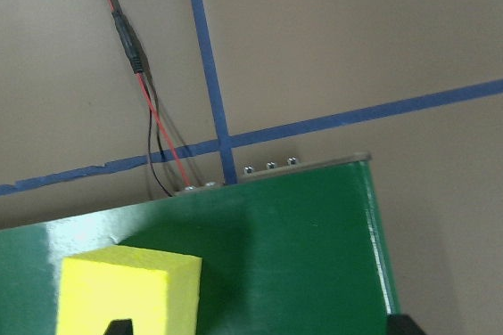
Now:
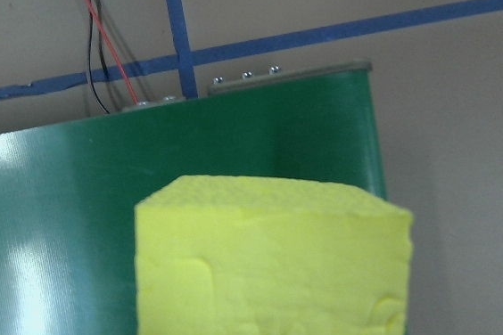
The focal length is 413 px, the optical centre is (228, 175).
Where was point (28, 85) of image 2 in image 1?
[103, 165]
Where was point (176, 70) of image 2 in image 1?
[218, 152]
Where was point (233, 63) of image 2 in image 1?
[264, 145]
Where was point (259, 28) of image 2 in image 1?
[286, 116]
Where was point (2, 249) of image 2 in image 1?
hidden
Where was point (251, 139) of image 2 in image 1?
[275, 218]
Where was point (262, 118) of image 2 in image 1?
[283, 201]
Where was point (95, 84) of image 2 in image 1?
[154, 164]
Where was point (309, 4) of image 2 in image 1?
[326, 95]
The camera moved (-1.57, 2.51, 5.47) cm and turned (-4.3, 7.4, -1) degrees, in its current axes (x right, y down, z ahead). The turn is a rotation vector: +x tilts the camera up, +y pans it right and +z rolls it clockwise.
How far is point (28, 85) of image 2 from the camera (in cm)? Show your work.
Match in image 1: (103, 165)
Lens distortion: small
With the camera's turn undone = (103, 165) rotated by (4.3, -7.4, 1) degrees = (42, 130)
Parallax in y = 130 - 85 = 45 px
Pixels from centre = 130 - 175 = -45 px
Depth = (focal length · move down - pixels from centre · move ahead) / parallax = (413 · 2.51 - (-45) · 5.47) / 45 = (1036.63 - (-246.15)) / 45 = 1282.78 / 45 = 28.5 cm
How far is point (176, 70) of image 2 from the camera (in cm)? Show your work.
Match in image 1: (218, 152)
Lens distortion: small
With the camera's turn undone = (218, 152) rotated by (4.3, -7.4, 1) degrees = (165, 120)
Parallax in y = 120 - 70 = 50 px
Pixels from centre = 120 - 175 = -55 px
Depth = (focal length · move down - pixels from centre · move ahead) / parallax = (413 · 2.51 - (-55) · 5.47) / 50 = (1036.63 - (-300.85)) / 50 = 1337.48 / 50 = 26.7 cm
